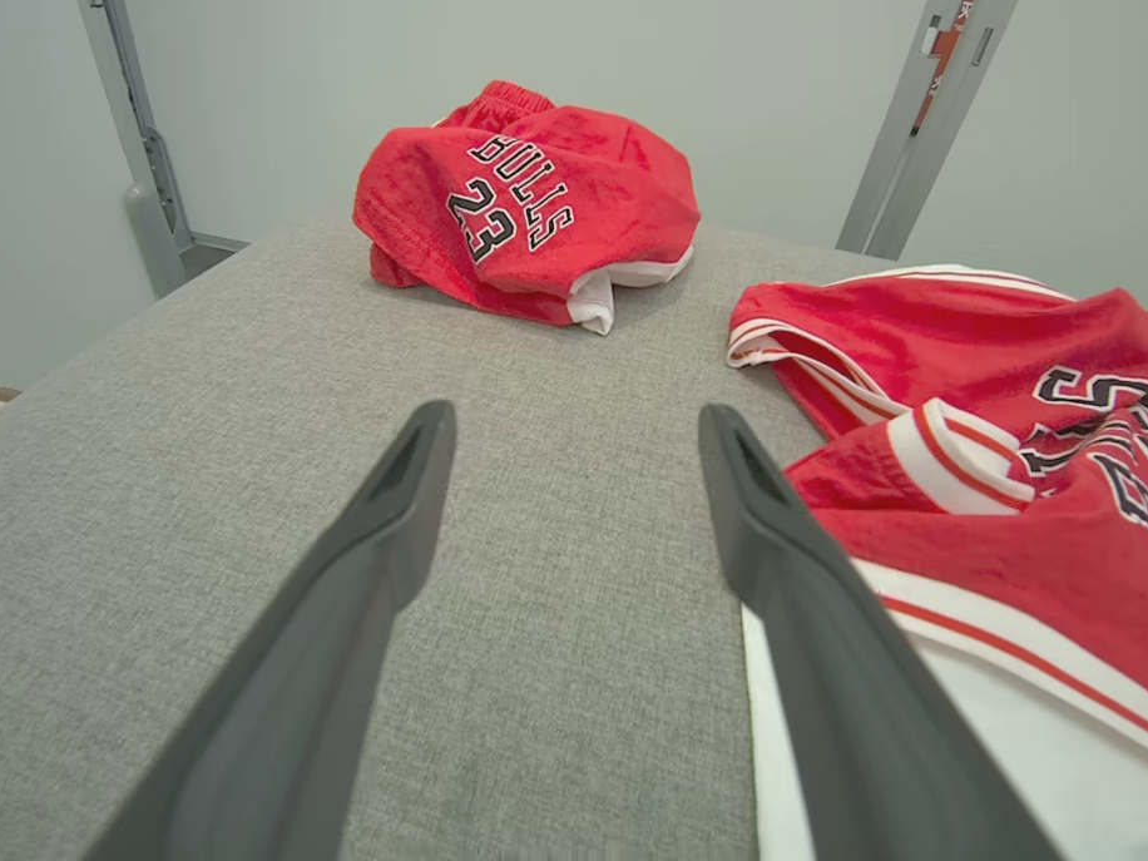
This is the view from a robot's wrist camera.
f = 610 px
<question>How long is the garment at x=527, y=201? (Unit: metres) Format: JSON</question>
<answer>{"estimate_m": 0.170}</answer>
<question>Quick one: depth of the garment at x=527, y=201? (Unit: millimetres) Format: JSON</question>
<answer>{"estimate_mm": 297}</answer>
